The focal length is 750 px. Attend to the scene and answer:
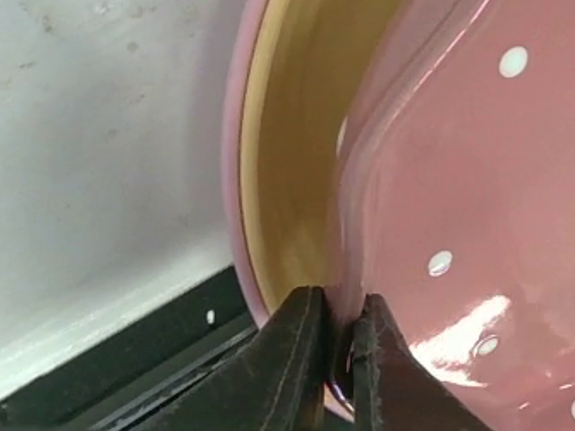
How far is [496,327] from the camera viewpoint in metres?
0.172

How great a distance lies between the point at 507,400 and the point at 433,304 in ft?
0.136

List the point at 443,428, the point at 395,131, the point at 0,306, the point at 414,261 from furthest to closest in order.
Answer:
the point at 0,306 → the point at 414,261 → the point at 395,131 → the point at 443,428

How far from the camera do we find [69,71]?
162 millimetres

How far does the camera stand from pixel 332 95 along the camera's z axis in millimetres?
168

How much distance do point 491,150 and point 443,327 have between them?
0.143ft

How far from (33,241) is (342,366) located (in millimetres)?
80

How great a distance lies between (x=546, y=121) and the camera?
14.4 cm

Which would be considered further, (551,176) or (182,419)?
(551,176)

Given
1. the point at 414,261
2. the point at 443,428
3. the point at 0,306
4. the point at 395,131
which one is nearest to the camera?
the point at 443,428

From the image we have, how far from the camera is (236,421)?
8.2 cm

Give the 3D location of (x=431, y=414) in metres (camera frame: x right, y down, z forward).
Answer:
(0.016, 0.022, 0.082)

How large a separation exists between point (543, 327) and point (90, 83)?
0.394 feet

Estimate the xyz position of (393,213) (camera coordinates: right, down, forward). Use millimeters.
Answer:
(21, 0, 140)

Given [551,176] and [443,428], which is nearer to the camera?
[443,428]

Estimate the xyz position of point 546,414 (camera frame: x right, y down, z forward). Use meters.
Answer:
(0.066, 0.051, 0.182)

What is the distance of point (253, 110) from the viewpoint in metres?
0.153

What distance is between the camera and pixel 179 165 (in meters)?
0.181

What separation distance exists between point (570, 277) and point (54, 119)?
124mm

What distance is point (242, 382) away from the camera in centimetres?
9.5

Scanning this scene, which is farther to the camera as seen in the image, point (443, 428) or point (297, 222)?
point (297, 222)

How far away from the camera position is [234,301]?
20.4cm

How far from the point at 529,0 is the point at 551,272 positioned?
2.79 inches
